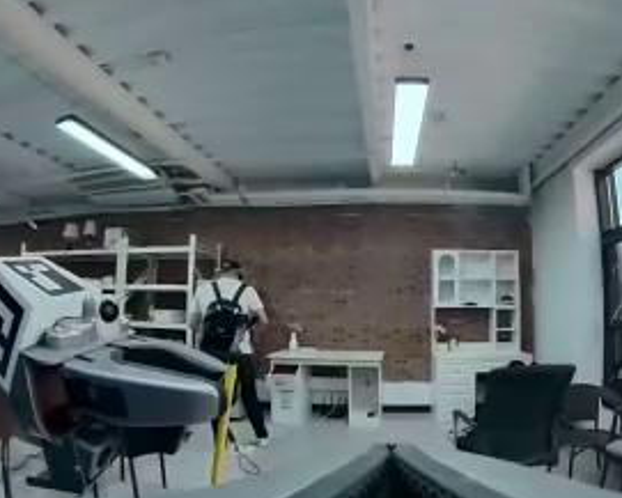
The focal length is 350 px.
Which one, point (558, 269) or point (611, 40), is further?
point (558, 269)

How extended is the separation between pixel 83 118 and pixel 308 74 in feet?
8.009

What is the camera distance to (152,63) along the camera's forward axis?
2591 mm

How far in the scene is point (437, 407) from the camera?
11.700ft

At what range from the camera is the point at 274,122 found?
11.553 ft

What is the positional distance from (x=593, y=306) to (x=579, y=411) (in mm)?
1363

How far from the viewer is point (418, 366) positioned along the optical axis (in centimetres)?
417.3

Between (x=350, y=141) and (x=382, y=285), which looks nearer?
(x=350, y=141)

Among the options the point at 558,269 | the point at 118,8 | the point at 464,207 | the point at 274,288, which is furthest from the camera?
the point at 274,288

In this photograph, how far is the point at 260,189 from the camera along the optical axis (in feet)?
16.729

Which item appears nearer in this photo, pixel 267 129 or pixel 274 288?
pixel 267 129

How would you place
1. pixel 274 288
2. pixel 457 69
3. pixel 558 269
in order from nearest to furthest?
pixel 457 69 → pixel 558 269 → pixel 274 288

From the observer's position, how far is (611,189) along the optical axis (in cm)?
276.5

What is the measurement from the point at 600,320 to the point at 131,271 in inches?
244.29

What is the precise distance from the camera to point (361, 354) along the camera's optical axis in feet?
13.551

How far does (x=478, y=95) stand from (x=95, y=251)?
512.5 cm

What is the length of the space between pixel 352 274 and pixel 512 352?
2.287m

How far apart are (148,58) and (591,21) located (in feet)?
10.437

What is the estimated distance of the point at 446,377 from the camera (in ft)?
11.754

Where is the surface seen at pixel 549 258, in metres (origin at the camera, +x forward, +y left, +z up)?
(3.529, -2.858, -0.081)

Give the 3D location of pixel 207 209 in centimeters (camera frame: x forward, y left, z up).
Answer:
(514.1, 151.9, 57.2)

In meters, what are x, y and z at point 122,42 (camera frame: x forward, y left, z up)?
(2.332, 1.445, 1.514)

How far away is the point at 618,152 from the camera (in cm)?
246.0
